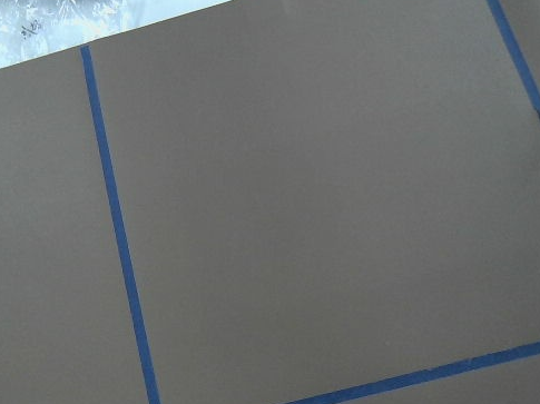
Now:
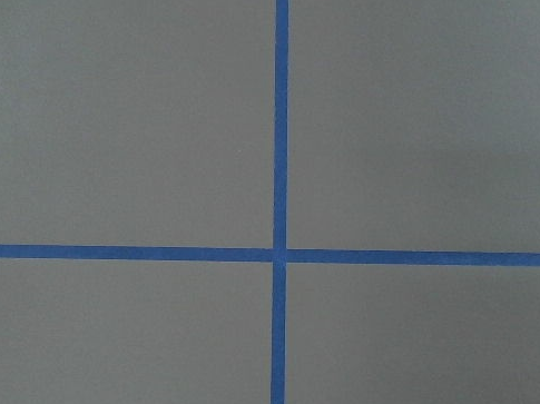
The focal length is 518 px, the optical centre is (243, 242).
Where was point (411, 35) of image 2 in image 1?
[226, 224]
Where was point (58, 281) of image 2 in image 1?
out of view
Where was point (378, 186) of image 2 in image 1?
[229, 357]
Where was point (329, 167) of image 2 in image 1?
[185, 351]
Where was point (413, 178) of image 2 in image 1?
[256, 343]
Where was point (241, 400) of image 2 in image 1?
out of view
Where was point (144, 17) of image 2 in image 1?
[15, 266]
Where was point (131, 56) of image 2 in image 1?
[11, 300]
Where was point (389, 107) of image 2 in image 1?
[222, 288]
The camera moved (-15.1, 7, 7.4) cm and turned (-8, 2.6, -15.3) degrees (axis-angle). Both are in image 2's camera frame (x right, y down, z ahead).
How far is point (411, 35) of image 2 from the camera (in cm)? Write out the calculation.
In image 1: (226, 224)
Lens distortion: small
With the camera's turn undone = (226, 224) rotated by (8, -2.6, 15.3) degrees = (217, 144)
Shift in x = 217 − 411 = -194 px
Pixels from centre = 217 − 243 = -26 px
Depth = (focal length × move right − pixels from centre × move ahead) ÷ shift = (518 × (-15.1) − (-26) × 7.4) ÷ (-194) = (-7821.8 − (-192.4)) ÷ (-194) = -7629.4 ÷ (-194) = 39.3 cm
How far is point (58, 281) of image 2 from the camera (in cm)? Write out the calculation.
In image 1: out of view, so can't triangulate
Depth by eye ≈ 38.6 cm
